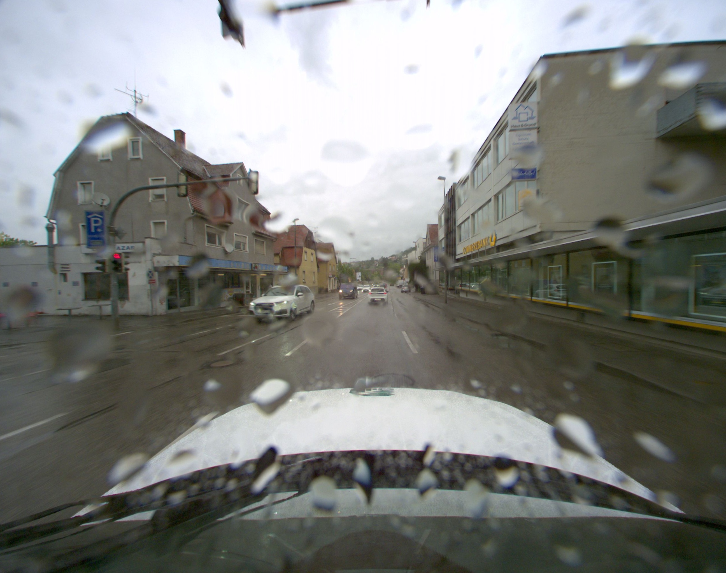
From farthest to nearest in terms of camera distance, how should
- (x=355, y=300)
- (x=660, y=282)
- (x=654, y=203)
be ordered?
(x=355, y=300) → (x=654, y=203) → (x=660, y=282)

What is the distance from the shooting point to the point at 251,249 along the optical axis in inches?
997

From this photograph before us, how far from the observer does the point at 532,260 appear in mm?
11821

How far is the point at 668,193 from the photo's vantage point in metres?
10.7

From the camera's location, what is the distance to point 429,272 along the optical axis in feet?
158

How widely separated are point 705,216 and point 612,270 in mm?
3543

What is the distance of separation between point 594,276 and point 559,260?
129 inches

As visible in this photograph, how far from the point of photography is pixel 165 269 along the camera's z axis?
15.1 m

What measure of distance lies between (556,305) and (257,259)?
24.3 m

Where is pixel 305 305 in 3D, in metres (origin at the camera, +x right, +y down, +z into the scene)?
(-3.33, 1.08, 14.52)

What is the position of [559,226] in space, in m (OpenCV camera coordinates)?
(7.87, -2.38, 11.17)

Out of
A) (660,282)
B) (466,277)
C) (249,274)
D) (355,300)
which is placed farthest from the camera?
(355,300)

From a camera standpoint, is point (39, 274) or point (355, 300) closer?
point (39, 274)

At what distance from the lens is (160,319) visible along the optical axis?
49.9 feet

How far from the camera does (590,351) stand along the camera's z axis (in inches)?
233

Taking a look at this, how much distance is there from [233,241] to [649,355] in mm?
24522

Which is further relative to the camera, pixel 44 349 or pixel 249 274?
pixel 249 274

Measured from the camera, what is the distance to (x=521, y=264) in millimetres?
15728

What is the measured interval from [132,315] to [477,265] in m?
21.6

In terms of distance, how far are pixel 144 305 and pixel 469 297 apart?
22.9 m

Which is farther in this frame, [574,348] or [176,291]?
[176,291]

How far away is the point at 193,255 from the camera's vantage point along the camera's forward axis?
1804 cm

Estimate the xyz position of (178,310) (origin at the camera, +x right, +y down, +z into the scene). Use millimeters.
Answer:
(-11542, 1540, 16559)
